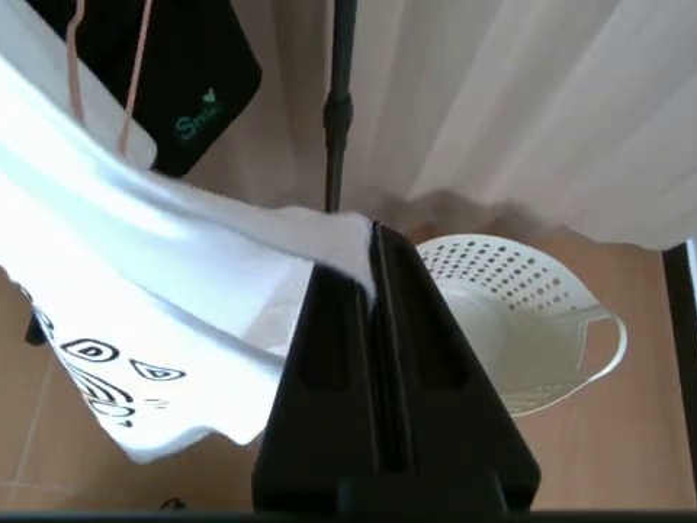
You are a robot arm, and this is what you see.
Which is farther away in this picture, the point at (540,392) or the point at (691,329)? point at (691,329)
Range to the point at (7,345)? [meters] 1.2
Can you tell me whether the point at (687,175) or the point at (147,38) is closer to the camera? point at (147,38)
